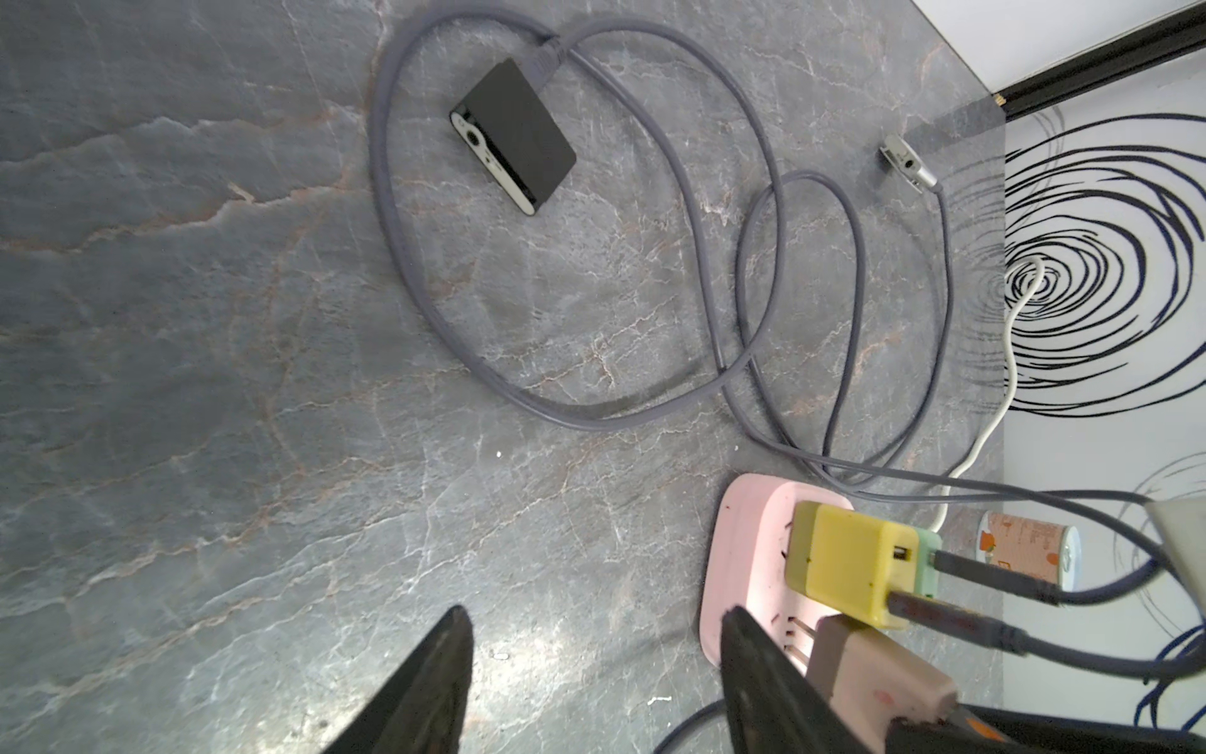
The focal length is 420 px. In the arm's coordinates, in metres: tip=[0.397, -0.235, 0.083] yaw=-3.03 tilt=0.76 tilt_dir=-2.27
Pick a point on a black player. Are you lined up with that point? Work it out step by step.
Black player: pixel (512, 148)
Spot straight below the gripper: (484, 530)
Error right in the image: about 0.004 m
Error up in the image: about 0.129 m
Image right, in the arm's axes = (cos(yaw), sin(yaw)) = (cos(-3.03), sin(-3.03)) = (-0.994, -0.111)
Image up, in the arm's axes = (-sin(yaw), cos(yaw)) = (0.111, -0.994)
Move = error right * image right + error up * image up = 0.004 * (-0.994, -0.111) + 0.129 * (0.111, -0.994) = (0.010, -0.129) m
Goal = tip + move = (0.397, -0.235) + (0.010, -0.129) = (0.407, -0.364) m
Length of the move = sqrt(0.010^2 + (-0.129)^2) = 0.129 m
Lined up (within 0.02 m)? 0.129 >= 0.02, so no
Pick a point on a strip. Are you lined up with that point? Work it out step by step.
Strip: pixel (745, 523)
Spot straight below the gripper: (484, 530)
Error right in the image: about 0.128 m
Error up in the image: about -0.014 m
Image right, in the arm's axes = (cos(yaw), sin(yaw)) = (cos(-3.03), sin(-3.03)) = (-0.994, -0.111)
Image up, in the arm's axes = (-sin(yaw), cos(yaw)) = (0.111, -0.994)
Move = error right * image right + error up * image up = 0.128 * (-0.994, -0.111) + (-0.014) * (0.111, -0.994) = (-0.129, 0.000) m
Goal = tip + move = (0.397, -0.235) + (-0.129, 0.000) = (0.268, -0.235) m
Length of the move = sqrt((-0.129)^2 + 0.000^2) = 0.129 m
Lined up (within 0.02 m)? 0.129 >= 0.02, so no
